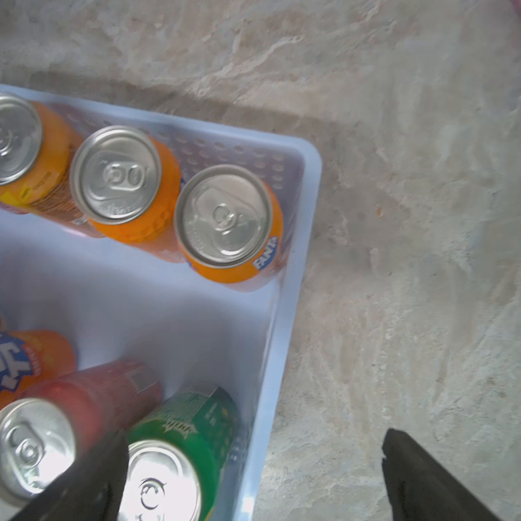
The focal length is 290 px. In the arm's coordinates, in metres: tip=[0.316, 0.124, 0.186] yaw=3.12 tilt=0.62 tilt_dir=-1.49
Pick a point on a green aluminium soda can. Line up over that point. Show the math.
Green aluminium soda can: at (181, 440)
Spot straight below the gripper: (266, 386)
Gap right in the image ≈ -0.046 m
Gap up in the image ≈ -0.023 m
Image right, in the arm's axes = (cos(yaw), sin(yaw)) = (cos(3.12), sin(3.12)) = (-1.000, 0.022)
Image up, in the arm's axes = (-sin(yaw), cos(yaw)) = (-0.022, -1.000)
Move = gap right × image right + gap up × image up = -0.046 × (-1.000, 0.022) + (-0.023) × (-0.022, -1.000) = (0.047, 0.022) m
Target = tip + move = (0.316, 0.124) + (0.047, 0.022) = (0.363, 0.146) m
Distance to move = √(0.047² + 0.022²) = 0.052 m
Lined up to begin with (within 0.02 m)? 0.052 ≥ 0.02, so no
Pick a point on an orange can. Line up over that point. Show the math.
Orange can: at (123, 169)
Spot straight below the gripper: (266, 386)
Gap right in the image ≈ -0.082 m
Gap up in the image ≈ 0.118 m
Image right, in the arm's axes = (cos(yaw), sin(yaw)) = (cos(3.12), sin(3.12)) = (-1.000, 0.022)
Image up, in the arm's axes = (-sin(yaw), cos(yaw)) = (-0.022, -1.000)
Move = gap right × image right + gap up × image up = -0.082 × (-1.000, 0.022) + 0.118 × (-0.022, -1.000) = (0.079, -0.120) m
Target = tip + move = (0.316, 0.124) + (0.079, -0.120) = (0.395, 0.004) m
Distance to move = √(0.079² + (-0.120)²) = 0.144 m
Lined up to begin with (within 0.02 m)? 0.144 ≥ 0.02, so no
